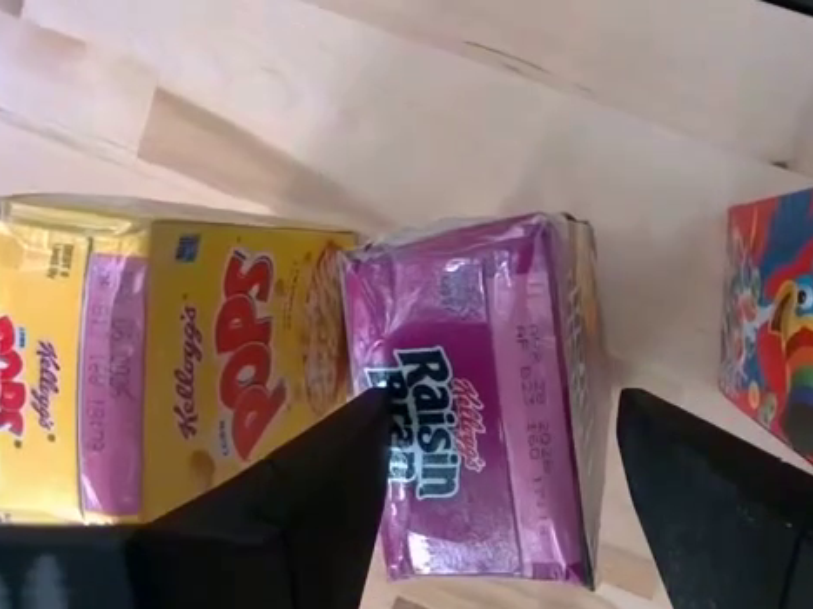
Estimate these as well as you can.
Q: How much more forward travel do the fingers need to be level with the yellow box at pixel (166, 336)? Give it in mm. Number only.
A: 19
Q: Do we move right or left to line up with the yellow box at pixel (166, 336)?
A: left
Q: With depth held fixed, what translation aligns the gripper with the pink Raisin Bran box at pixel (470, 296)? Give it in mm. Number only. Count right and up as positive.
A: [-8, 23]
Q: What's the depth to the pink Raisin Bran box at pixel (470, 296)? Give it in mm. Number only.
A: 106
